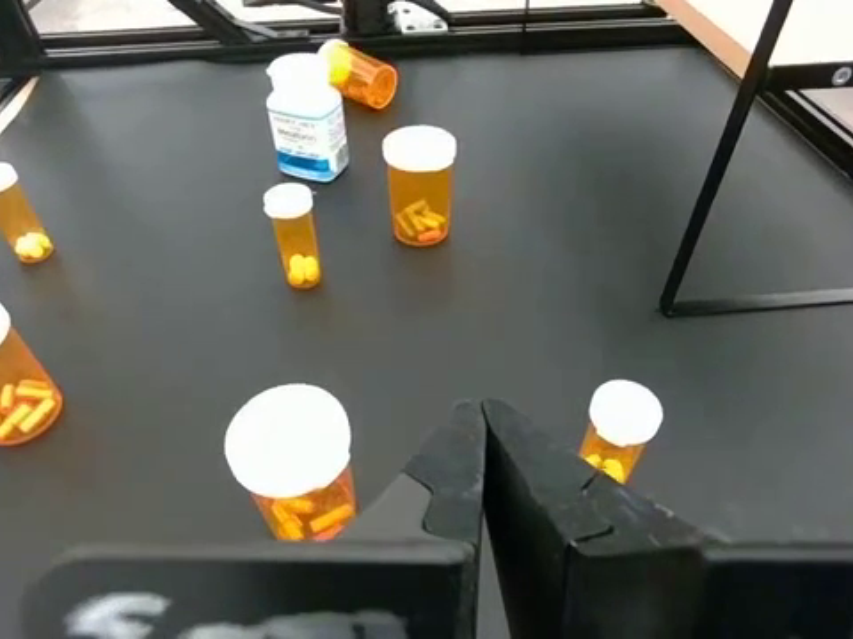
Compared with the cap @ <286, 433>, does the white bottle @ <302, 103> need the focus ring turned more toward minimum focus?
No
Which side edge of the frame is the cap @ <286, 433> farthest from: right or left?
Right
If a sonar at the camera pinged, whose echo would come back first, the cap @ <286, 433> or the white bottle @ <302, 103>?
The cap
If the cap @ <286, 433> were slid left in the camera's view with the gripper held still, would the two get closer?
No
